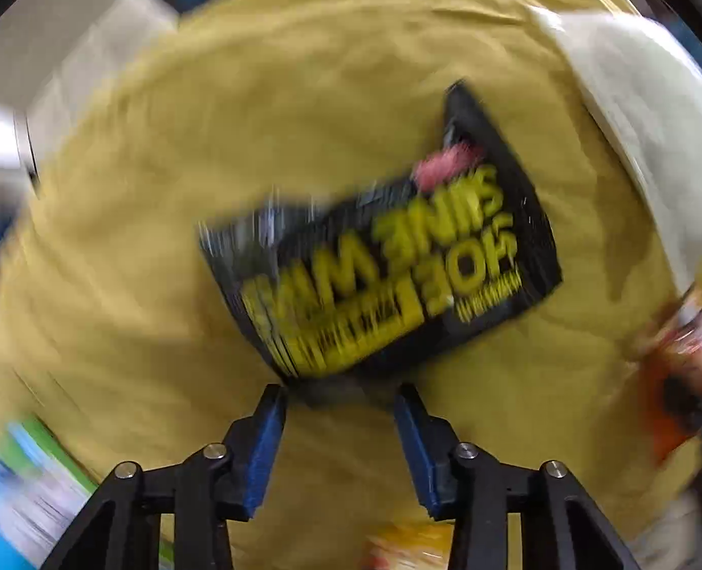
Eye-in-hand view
* **camera-to-small yellow snack bag at [405, 567] distance:** 10 cm
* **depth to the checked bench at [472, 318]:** not visible
* **the black foil wipes packet at [382, 274] camera distance:** 8 cm
